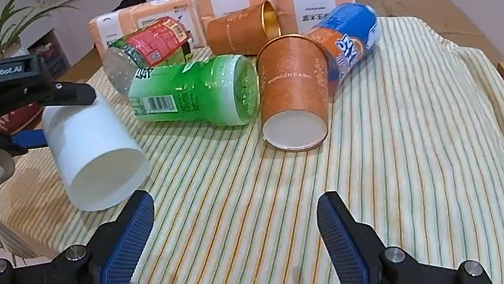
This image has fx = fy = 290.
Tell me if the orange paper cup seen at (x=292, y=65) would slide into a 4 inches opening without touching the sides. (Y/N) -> Y
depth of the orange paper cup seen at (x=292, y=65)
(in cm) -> 23.4
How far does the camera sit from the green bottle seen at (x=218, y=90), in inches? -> 9.7
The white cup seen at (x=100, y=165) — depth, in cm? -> 20.0
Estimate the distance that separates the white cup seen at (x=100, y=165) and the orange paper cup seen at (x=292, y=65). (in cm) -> 17.1
